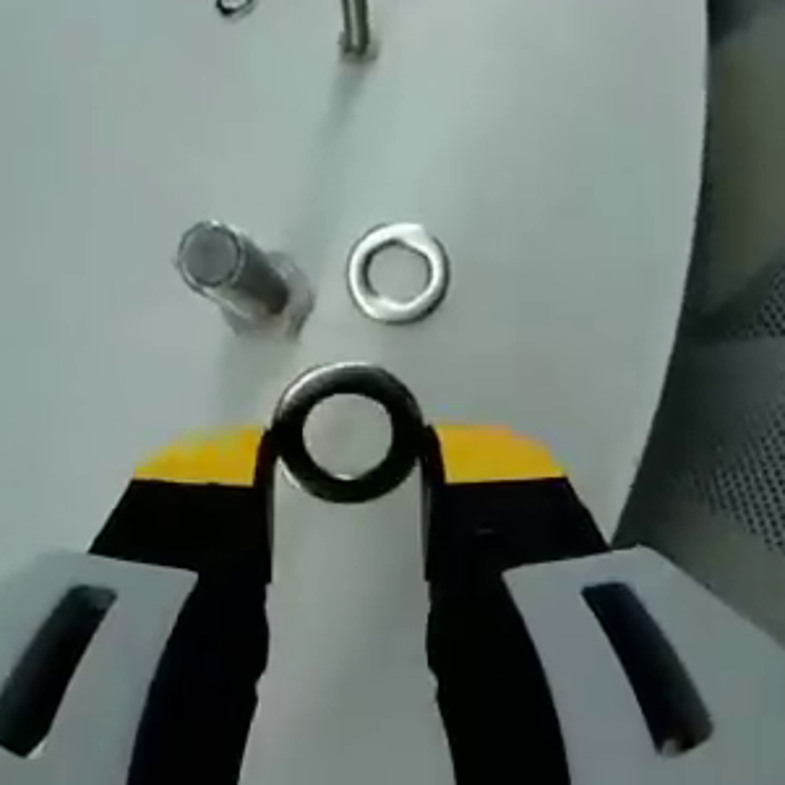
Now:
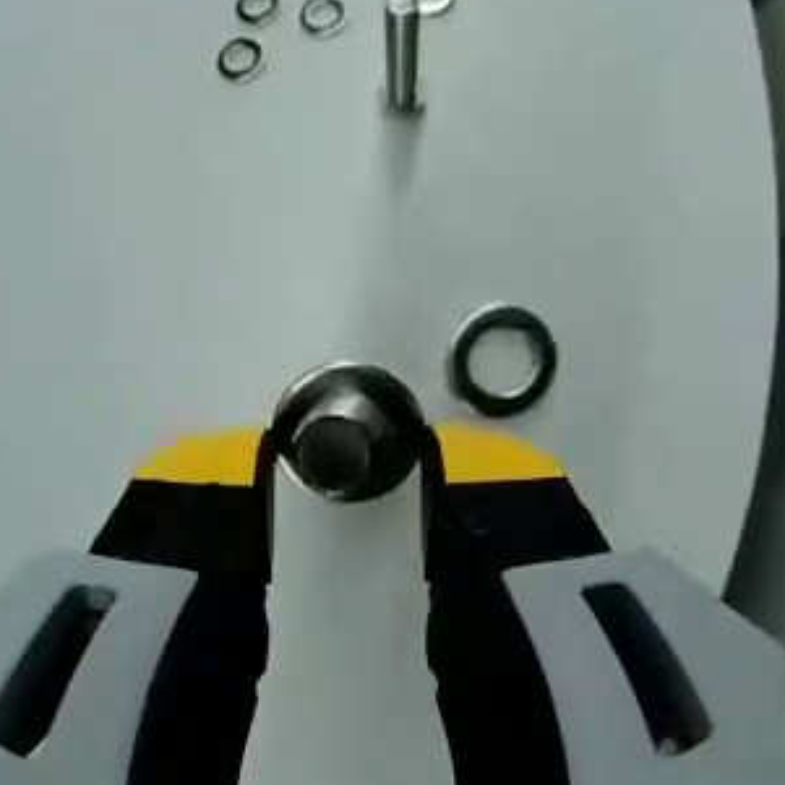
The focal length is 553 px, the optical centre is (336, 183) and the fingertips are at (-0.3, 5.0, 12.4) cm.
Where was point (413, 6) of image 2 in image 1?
out of view
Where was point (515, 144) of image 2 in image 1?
[449, 99]
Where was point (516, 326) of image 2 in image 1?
[418, 245]
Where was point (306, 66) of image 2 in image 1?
[288, 13]
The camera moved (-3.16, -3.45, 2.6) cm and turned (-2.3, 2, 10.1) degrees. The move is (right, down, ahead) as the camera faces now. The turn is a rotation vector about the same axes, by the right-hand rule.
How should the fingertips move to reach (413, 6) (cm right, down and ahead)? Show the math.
In image 1: out of view, so can't triangulate
Depth: about 13.8 cm
Right of the camera: about 2.0 cm
Down from the camera: about -4.6 cm
Offset = (right, down, depth) - fingertips = (2.0, -4.6, 13.8) - (-0.3, 5.0, 12.4) = (2.3, -9.6, 1.4) cm
Between the fingers? no
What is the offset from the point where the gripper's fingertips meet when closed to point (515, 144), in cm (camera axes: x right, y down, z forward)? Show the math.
In image 1: (449, 99)
Lens distortion: small
With the camera's turn undone = (449, 99) rotated by (2.3, -2, -10.1) degrees = (411, 60)
Shift in x = 411 - 515 = -104 px
Pixels from centre = 411 - 336 = 75 px
Depth = (focal length * move right - pixels from centre * move ahead) / shift = (553 * (-3.16) - 75 * 2.6) / (-104) = (-1747.48 - 195) / (-104) = -1942.48 / (-104) = 18.7 cm
Right of the camera: about 6.3 cm
Down from the camera: about -1.4 cm
Offset = (right, down, depth) - fingertips = (6.3, -1.4, 18.7) - (-0.3, 5.0, 12.4) = (6.6, -6.4, 6.3) cm
Between the fingers? no
